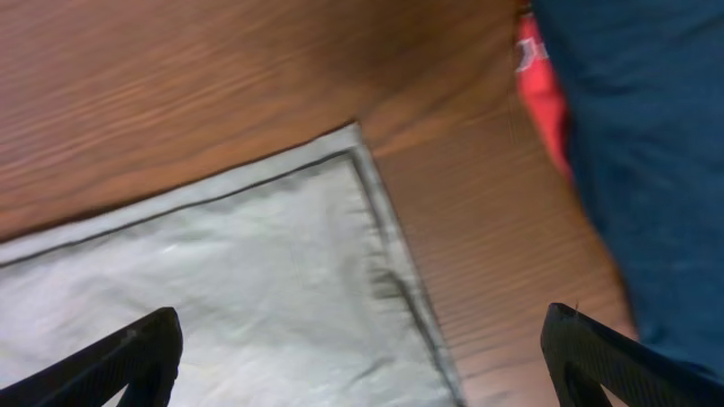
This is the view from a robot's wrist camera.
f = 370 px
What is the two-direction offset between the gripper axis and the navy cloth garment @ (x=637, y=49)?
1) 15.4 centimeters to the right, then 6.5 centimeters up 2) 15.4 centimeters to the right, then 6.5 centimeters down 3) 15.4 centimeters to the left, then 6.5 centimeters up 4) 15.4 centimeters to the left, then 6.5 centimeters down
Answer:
1) 15.4 centimeters to the right, then 6.5 centimeters up
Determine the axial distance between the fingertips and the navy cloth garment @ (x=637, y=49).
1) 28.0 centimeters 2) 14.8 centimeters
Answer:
2) 14.8 centimeters
